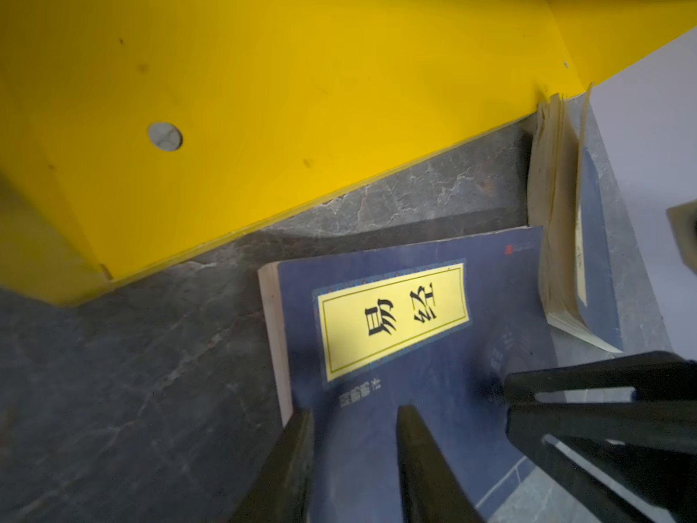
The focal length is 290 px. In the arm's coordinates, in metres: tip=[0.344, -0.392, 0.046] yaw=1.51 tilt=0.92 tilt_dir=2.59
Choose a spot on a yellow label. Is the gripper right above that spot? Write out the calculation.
Yellow label: pixel (380, 317)
Going straight down, the gripper lands at: (328, 420)
Error right in the picture ≈ 0.022 m
Error up in the picture ≈ 0.034 m
Picture right, in the arm's axes = (cos(yaw), sin(yaw)) = (cos(1.51), sin(1.51)) = (0.061, 0.998)
Picture up, in the arm's axes = (-sin(yaw), cos(yaw)) = (-0.998, 0.061)
Move = error right * picture right + error up * picture up = 0.022 * (0.061, 0.998) + 0.034 * (-0.998, 0.061) = (-0.033, 0.024) m
Target = tip + move = (0.344, -0.392) + (-0.033, 0.024) = (0.311, -0.368) m
Distance to move = sqrt((-0.033)^2 + 0.024^2) = 0.041 m
Lined up (within 0.02 m)? 0.041 >= 0.02, so no
